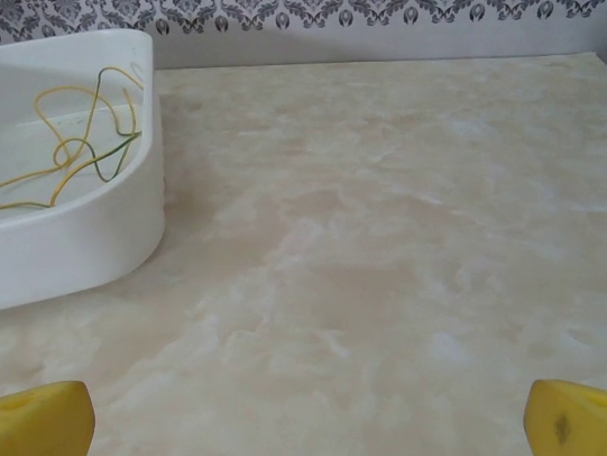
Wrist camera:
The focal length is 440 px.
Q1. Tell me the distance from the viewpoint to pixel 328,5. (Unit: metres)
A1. around 0.409 m

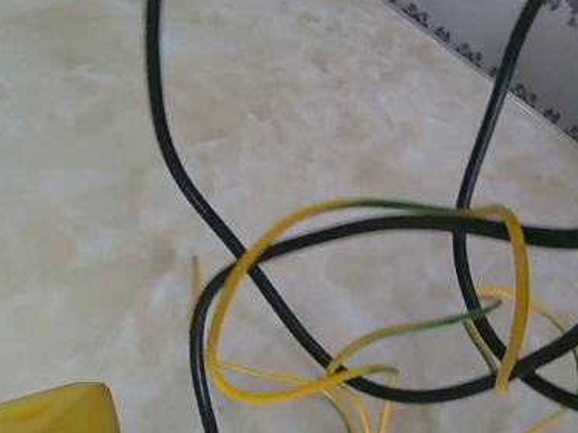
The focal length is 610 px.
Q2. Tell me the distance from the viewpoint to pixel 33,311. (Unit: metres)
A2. around 0.215 m

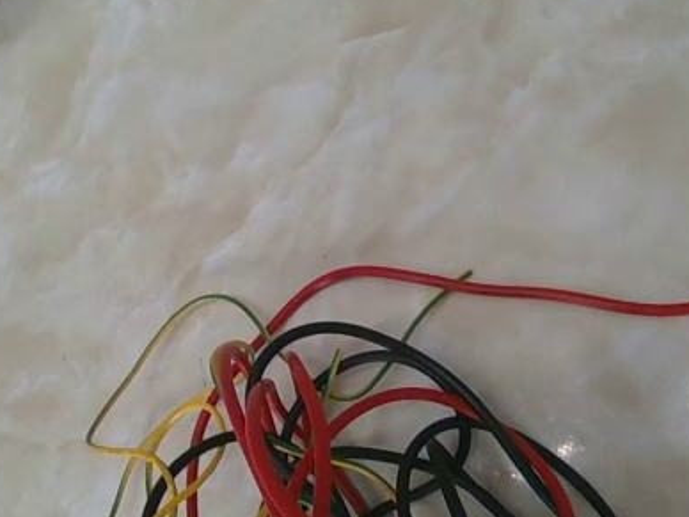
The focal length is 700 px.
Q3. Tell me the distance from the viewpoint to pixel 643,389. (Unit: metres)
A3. around 0.174 m

